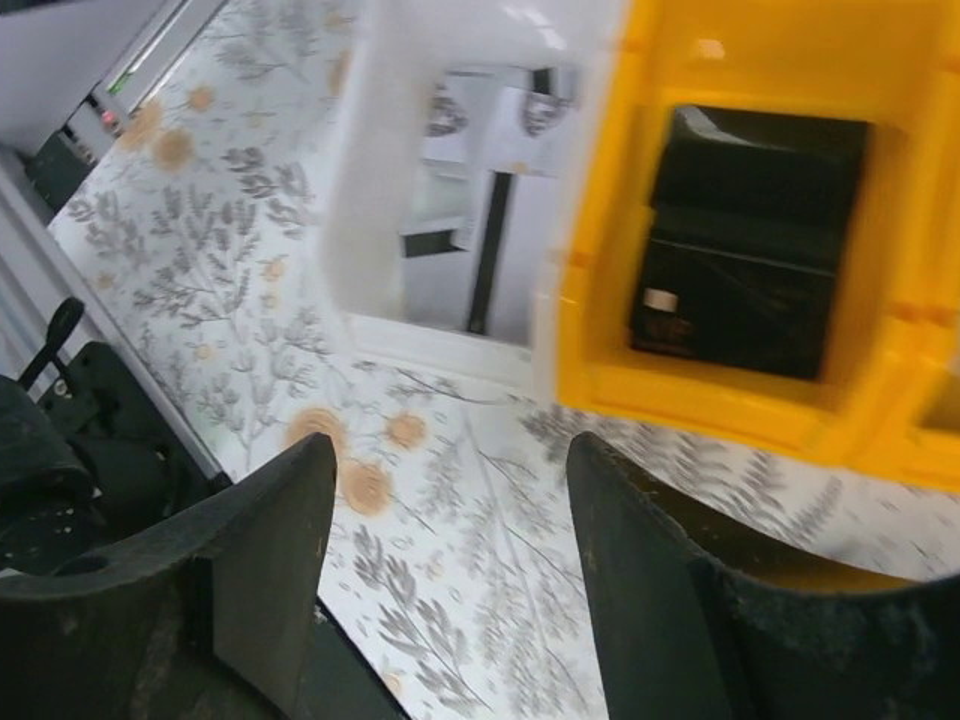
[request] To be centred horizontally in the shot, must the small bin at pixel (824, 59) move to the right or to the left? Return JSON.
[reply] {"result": "left"}
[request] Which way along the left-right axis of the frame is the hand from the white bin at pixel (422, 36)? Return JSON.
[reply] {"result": "right"}
